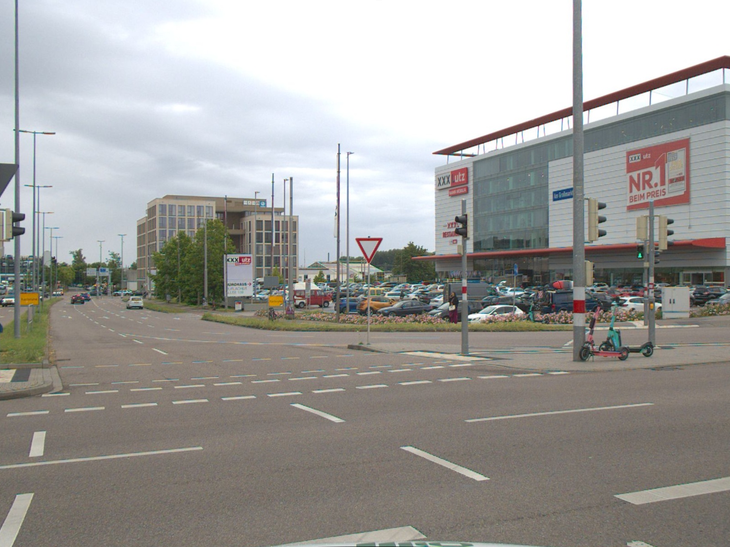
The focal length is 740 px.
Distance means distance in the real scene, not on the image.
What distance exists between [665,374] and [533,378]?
7.20 feet

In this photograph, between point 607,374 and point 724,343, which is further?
point 724,343

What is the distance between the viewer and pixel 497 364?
14385mm

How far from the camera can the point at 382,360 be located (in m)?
17.0

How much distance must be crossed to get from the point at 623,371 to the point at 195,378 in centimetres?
796

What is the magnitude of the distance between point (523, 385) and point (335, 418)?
11.9 feet

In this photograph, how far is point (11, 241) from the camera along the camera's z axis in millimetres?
14673

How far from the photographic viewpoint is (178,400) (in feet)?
37.0

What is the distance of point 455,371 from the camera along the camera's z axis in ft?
44.5

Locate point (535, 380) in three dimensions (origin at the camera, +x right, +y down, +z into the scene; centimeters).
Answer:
(279, 167, 1202)

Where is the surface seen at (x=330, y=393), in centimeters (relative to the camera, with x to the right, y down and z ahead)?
(-54, 176, 1134)

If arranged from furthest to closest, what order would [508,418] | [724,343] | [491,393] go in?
[724,343] → [491,393] → [508,418]

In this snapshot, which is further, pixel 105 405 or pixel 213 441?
pixel 105 405

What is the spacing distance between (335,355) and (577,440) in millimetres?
12477

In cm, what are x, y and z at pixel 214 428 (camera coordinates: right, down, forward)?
(-174, 171, 857)

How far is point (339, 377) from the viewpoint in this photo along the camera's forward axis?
13.6 metres

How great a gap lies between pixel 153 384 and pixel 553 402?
7330 mm

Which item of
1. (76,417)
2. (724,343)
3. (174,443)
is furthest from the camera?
(724,343)

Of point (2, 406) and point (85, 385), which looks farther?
point (85, 385)

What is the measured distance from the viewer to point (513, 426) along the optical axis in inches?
316

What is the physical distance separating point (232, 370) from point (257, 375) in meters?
1.38

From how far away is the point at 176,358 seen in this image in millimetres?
20121

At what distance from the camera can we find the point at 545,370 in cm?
1329
